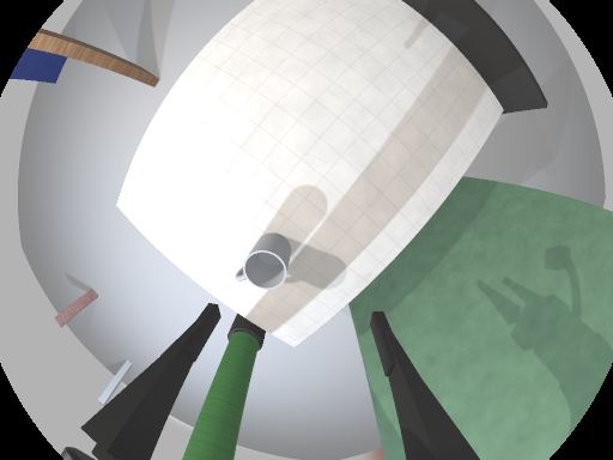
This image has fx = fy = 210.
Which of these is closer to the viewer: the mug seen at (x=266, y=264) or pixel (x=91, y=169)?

The mug seen at (x=266, y=264)

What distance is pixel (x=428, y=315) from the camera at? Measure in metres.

0.531 m

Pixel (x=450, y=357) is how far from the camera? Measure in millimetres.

368 mm

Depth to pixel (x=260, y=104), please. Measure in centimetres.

31.2 cm

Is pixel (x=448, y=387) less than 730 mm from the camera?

Yes

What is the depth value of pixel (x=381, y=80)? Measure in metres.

0.293 m

